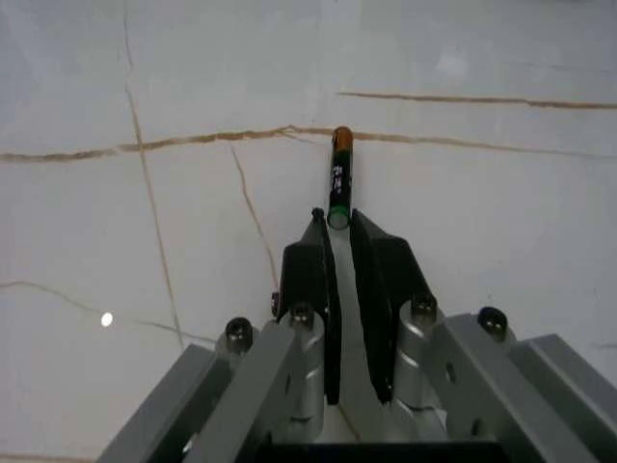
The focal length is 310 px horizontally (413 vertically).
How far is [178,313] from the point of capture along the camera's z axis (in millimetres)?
109

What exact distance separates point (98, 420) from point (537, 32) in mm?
273

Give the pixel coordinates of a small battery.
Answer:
(337,178)

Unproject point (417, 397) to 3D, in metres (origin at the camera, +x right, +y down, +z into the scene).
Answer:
(0.032, 0.035, 0.087)

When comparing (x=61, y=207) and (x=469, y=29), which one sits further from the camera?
(x=469, y=29)

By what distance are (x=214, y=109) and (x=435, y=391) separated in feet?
0.468

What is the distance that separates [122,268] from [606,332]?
17.1 cm

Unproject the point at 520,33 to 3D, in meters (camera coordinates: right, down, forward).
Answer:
(0.138, -0.096, 0.198)

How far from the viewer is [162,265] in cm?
11.8

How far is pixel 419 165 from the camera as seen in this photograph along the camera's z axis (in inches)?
5.58

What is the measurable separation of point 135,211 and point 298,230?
7.0 centimetres

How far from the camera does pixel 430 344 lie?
81 mm

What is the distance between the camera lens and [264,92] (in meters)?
0.172

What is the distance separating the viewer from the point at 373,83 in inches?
6.84

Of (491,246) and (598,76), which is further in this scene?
(598,76)

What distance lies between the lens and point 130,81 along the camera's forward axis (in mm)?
180

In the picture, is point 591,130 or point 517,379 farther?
point 591,130

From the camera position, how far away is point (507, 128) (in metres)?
0.153
